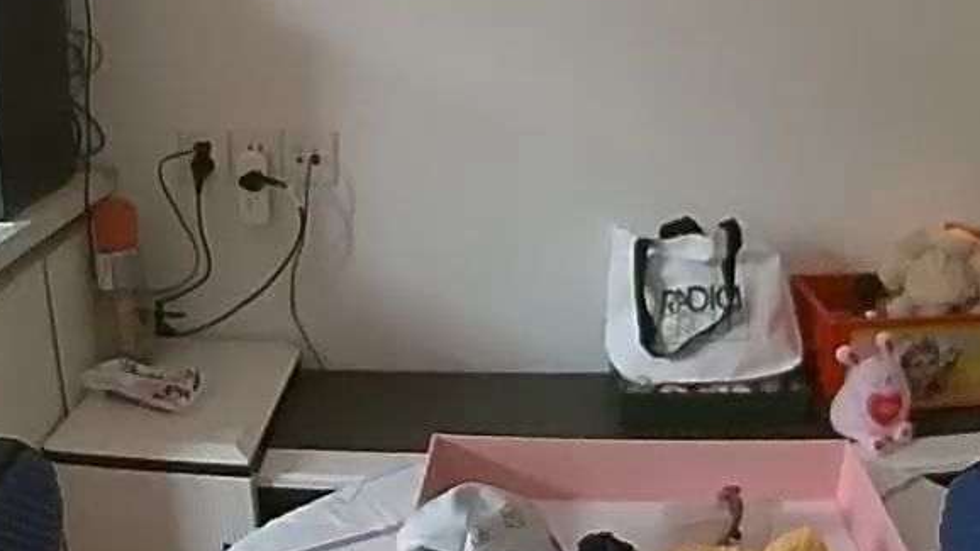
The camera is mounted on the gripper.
Which way should I slide the crop box to centre the tote bag @ [694, 304], left or right? Answer: right
Should the operator aim the camera further right or left to frame the tote bag @ [694, 304] in the middle? Answer: right
